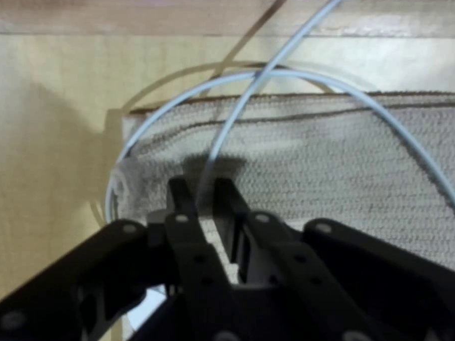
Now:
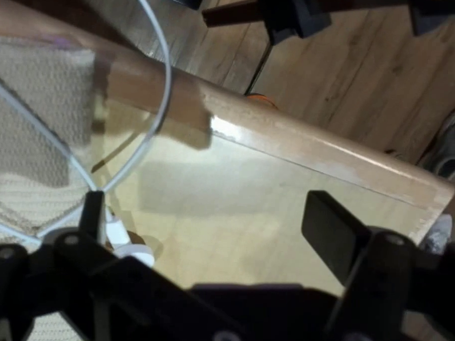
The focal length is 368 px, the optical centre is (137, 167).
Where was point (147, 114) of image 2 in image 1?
out of view
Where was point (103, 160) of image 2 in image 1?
out of view
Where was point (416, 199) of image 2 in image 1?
out of view
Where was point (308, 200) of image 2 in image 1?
on the gripper
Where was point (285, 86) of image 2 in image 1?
out of view
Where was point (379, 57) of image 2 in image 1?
out of view
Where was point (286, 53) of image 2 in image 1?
out of view
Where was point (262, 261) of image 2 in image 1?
out of view
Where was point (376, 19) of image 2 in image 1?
out of view
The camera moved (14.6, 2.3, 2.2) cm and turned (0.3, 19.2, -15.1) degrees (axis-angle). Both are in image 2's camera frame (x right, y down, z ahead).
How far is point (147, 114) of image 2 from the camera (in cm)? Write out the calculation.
Same point in image 1: out of view, so can't triangulate
Depth ≈ 19.8 cm
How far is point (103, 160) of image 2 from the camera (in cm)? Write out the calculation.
Same point in image 1: out of view, so can't triangulate
Depth ≈ 20.4 cm
